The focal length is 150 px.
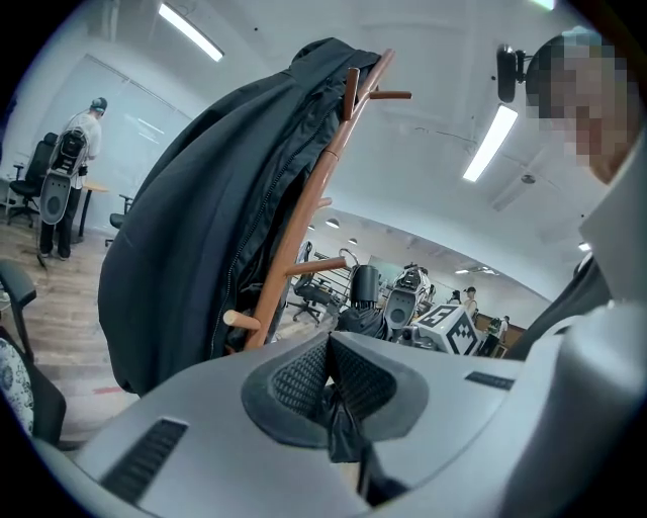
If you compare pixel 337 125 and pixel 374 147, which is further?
pixel 374 147

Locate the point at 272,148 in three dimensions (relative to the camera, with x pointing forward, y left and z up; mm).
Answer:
(192, 79, 163)

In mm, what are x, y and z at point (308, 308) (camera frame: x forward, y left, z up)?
(2411, 277, -820)

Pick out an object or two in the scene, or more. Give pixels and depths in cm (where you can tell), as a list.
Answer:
- rack pole [302, 228]: 22.9 cm
- person [93, 132]
- thin black strip [342, 415]
- peg [314, 267]: 22.2 cm

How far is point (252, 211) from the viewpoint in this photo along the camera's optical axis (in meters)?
0.203

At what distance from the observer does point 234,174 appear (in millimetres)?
170

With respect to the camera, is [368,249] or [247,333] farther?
[368,249]

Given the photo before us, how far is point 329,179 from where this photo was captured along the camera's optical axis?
0.777 feet

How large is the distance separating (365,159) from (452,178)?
190.5 centimetres

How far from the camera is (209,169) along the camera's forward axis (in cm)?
14.4

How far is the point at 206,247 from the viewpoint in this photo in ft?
0.548

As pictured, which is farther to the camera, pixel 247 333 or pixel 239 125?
pixel 247 333

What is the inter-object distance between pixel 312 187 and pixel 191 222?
174 mm

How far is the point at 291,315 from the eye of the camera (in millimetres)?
2252

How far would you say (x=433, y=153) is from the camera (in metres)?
2.109

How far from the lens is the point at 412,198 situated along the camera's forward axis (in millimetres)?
2855

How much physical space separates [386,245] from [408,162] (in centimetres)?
222.4

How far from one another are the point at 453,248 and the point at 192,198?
355.4 cm
